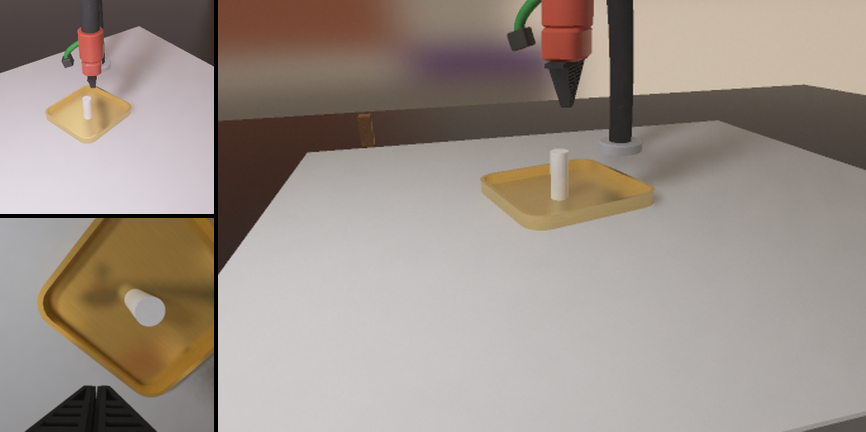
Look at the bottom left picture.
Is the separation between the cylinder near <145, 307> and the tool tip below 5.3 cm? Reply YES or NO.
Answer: NO
